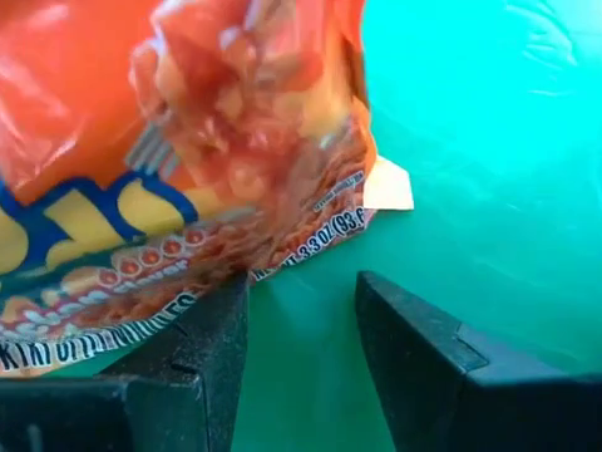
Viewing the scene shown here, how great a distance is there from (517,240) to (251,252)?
0.246 feet

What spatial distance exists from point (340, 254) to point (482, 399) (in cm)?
6.6

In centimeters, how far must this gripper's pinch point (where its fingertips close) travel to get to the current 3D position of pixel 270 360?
2.3

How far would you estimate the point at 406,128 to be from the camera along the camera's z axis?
12.9cm

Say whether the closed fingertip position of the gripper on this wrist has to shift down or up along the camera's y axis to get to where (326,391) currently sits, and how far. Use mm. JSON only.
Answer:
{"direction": "down", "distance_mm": 26}

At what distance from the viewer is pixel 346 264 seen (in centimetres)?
12.0

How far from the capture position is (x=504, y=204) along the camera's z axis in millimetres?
121

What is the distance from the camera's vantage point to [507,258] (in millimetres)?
116

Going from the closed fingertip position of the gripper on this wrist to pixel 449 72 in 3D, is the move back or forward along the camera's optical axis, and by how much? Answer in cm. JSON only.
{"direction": "forward", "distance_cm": 2.4}

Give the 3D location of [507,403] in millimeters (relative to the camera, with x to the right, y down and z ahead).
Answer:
(26, 23, 54)

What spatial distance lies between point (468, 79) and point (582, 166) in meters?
0.041

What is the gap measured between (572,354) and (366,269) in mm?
55

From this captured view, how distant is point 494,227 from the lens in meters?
0.119

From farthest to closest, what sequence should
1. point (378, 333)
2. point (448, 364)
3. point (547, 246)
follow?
point (547, 246) > point (378, 333) > point (448, 364)

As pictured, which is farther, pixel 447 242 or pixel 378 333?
pixel 447 242

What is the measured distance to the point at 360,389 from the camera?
110 millimetres

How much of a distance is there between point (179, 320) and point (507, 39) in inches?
5.17

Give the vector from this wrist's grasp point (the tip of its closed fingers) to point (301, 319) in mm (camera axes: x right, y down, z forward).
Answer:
(-3, 8, 7)

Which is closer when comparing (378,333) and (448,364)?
(448,364)

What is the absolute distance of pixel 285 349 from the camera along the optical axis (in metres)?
0.115

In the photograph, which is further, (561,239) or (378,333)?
(561,239)

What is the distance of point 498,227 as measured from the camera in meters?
0.119

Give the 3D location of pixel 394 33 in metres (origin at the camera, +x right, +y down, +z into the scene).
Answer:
(0.031, -0.065, 0.139)

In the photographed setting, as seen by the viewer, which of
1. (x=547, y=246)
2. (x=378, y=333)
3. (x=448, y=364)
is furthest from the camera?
(x=547, y=246)

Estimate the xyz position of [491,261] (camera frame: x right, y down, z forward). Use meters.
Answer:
(0.052, 0.010, 0.117)

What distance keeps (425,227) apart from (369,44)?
65mm

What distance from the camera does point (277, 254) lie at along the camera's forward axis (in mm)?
108
